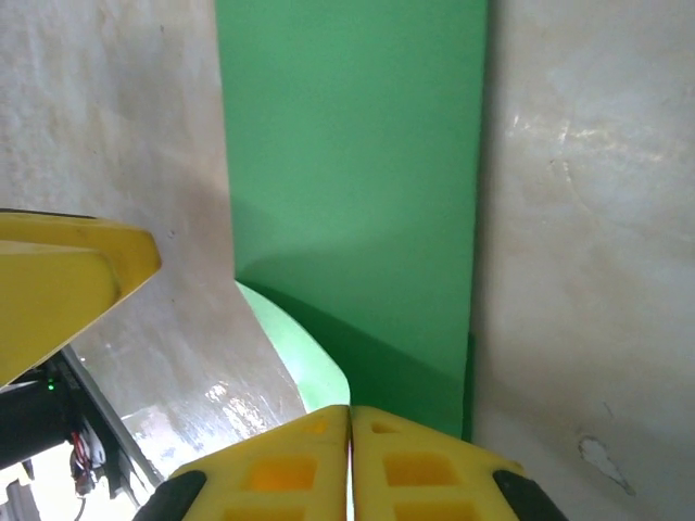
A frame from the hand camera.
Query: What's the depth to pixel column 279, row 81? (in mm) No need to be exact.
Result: approximately 126 millimetres
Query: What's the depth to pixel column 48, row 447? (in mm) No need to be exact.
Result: approximately 368 millimetres
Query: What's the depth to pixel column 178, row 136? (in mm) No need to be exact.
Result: approximately 173 millimetres
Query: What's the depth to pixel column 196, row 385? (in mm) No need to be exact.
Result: approximately 210 millimetres
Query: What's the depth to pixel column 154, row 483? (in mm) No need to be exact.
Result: approximately 283 millimetres
